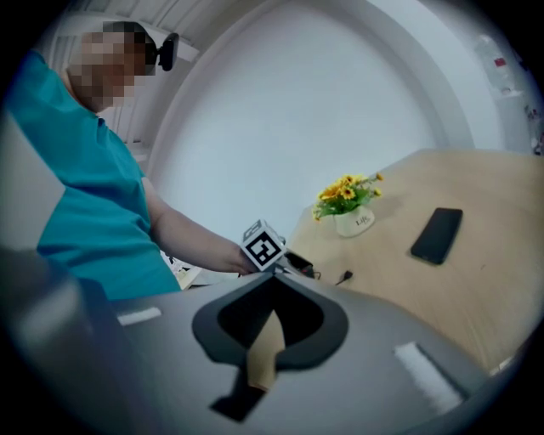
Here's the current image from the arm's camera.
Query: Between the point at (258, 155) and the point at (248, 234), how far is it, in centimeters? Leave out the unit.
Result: 89.9
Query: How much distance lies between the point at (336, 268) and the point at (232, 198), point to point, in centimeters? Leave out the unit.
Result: 116.7
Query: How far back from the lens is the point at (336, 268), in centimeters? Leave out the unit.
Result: 28.4
